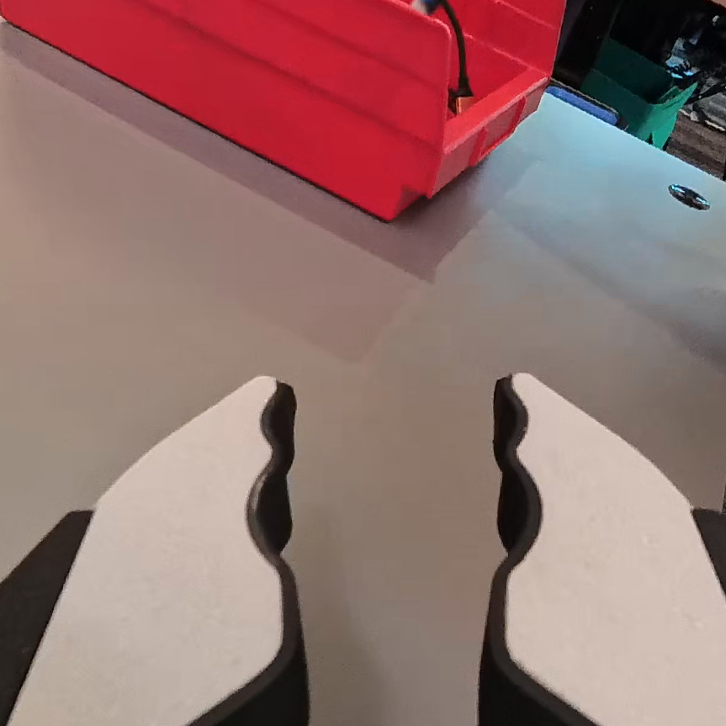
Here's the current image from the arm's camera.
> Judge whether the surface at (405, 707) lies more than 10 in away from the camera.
no
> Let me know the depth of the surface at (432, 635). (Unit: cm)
approx. 20.1 cm
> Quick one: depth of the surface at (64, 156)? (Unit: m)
approx. 0.347 m
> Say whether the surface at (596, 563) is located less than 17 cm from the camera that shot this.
yes
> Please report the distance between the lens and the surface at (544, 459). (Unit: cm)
approx. 9.9 cm
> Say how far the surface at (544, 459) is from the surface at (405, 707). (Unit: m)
approx. 0.119 m
